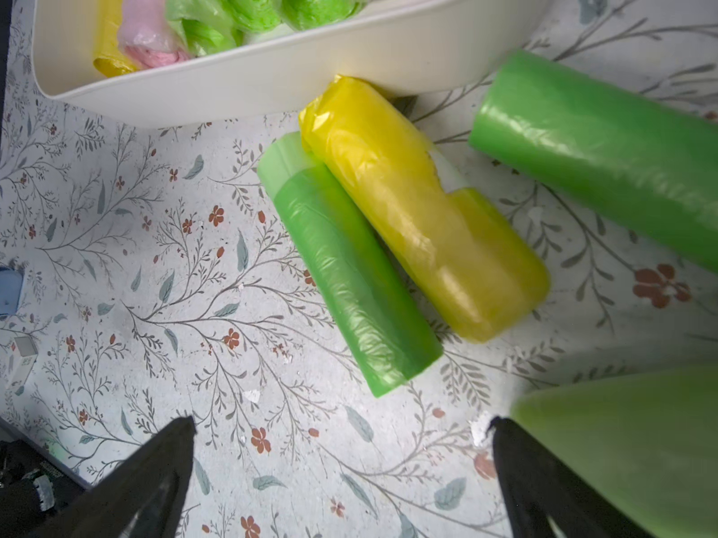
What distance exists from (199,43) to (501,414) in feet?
1.054

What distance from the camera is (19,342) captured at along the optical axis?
352mm

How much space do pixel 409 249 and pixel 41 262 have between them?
1.561 feet

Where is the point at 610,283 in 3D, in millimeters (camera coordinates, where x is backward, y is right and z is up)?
(-151, 120, -6)

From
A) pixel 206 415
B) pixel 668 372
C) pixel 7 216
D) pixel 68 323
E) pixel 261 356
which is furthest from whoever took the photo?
pixel 7 216

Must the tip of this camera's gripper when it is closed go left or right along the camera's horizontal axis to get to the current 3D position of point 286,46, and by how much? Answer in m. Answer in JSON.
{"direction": "left", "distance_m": 0.029}

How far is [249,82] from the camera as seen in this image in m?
0.169

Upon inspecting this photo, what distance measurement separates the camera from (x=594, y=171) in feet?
0.410

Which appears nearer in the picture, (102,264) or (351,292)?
(351,292)

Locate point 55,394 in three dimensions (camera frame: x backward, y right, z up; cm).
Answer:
(-34.0, -35.7, -13.8)

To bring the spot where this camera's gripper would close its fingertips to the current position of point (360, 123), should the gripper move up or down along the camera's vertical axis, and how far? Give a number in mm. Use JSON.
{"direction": "up", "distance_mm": 116}

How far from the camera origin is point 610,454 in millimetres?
112

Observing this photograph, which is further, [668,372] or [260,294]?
[260,294]

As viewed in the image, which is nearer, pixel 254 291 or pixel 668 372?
pixel 668 372

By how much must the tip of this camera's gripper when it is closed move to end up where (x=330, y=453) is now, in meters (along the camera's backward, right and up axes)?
(-0.108, -0.016, -0.067)

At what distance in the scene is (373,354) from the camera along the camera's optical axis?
0.492 ft

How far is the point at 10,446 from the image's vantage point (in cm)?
36.4

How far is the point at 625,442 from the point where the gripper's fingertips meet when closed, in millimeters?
99

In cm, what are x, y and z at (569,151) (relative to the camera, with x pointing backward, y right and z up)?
(-12.7, 8.6, 4.5)

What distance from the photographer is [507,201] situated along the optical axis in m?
0.168

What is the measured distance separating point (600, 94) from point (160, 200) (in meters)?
0.324

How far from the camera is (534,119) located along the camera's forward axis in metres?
0.130

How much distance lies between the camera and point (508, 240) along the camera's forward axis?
130mm

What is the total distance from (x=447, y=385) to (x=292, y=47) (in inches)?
7.13

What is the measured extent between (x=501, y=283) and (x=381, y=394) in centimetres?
7.5

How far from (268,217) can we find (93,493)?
185 mm

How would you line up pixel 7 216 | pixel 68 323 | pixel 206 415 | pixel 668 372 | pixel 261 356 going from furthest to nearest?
1. pixel 7 216
2. pixel 68 323
3. pixel 206 415
4. pixel 261 356
5. pixel 668 372
